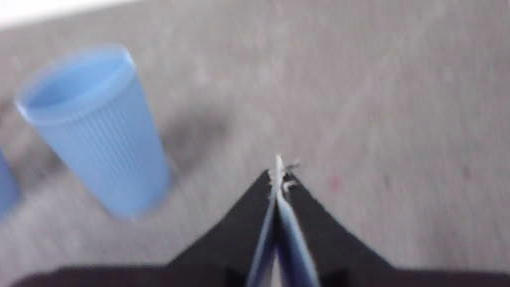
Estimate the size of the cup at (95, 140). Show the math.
Actual size ≈ 13.0 cm
Edges: (66, 58), (123, 216)
Apparent size = √((123 - 66)² + (216 - 58)²) = 168 px
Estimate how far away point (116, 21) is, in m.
0.726
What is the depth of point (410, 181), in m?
0.307
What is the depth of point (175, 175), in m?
0.375
